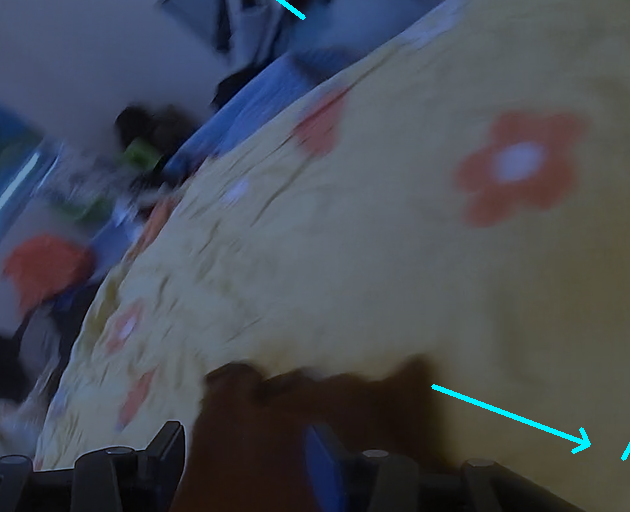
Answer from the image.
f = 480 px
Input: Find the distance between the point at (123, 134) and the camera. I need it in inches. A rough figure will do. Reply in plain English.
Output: Around 110 in.
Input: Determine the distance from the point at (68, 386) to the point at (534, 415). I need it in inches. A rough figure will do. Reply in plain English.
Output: I'd say 28 in.
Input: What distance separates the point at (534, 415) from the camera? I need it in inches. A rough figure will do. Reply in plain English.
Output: Somewhere near 7 in.
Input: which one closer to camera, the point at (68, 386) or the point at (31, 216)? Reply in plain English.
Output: The point at (68, 386) is closest.
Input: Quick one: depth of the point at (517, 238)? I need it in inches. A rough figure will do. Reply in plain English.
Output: I'd say 10 in.
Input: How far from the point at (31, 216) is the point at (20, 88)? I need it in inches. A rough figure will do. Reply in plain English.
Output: approx 36 in
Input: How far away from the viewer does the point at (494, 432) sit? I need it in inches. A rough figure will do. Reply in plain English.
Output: The camera is 7 in from the point at (494, 432).
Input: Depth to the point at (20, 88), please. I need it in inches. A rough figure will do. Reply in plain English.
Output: Around 97 in.
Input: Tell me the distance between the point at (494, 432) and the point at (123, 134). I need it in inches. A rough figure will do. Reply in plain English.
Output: Roughly 119 in in a straight line.
